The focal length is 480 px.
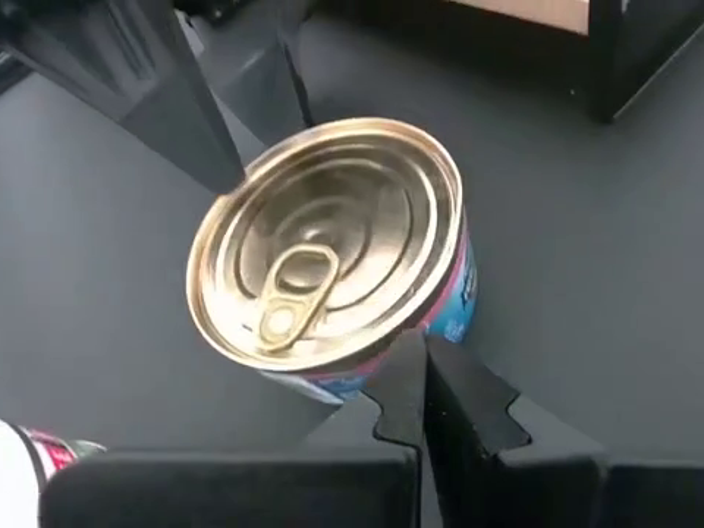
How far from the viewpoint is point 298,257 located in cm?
13.5

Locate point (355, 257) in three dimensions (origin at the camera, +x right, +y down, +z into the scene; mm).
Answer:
(1, -2, 127)

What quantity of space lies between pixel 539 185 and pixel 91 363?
19.9 cm

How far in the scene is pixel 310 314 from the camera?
12.1cm

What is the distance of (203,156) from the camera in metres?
0.15

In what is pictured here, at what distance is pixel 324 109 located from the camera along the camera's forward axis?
0.25 metres

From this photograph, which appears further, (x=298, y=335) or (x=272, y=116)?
(x=272, y=116)

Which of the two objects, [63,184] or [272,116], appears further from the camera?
[63,184]

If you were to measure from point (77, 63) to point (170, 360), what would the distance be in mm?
111

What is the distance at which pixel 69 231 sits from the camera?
10.82 inches

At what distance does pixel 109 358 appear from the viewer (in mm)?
208

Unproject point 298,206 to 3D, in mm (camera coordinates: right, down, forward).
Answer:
(-16, -18, 146)

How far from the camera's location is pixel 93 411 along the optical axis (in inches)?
7.70

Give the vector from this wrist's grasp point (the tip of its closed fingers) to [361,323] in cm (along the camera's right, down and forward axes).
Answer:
(-1.4, -0.5, 0.8)

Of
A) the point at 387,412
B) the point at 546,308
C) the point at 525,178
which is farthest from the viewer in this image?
the point at 525,178

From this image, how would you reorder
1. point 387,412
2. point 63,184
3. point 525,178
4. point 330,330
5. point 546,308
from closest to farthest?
point 387,412, point 330,330, point 546,308, point 525,178, point 63,184

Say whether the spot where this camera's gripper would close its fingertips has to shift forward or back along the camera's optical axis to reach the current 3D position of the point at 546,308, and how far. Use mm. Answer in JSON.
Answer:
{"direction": "forward", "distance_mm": 38}

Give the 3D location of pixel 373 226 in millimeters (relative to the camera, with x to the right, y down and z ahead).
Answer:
(6, -10, 131)

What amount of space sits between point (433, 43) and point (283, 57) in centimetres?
9.1

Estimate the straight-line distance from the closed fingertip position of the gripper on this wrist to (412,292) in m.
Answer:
0.01

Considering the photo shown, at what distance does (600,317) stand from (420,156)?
7.2 cm

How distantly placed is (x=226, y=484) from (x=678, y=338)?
0.14 m

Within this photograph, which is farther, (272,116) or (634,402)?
(272,116)

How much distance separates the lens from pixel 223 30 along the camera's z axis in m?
0.20

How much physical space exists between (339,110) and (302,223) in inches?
4.66

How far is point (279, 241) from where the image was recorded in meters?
0.14

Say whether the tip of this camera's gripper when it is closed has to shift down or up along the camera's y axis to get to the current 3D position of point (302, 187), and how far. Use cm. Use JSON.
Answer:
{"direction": "up", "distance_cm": 4.3}
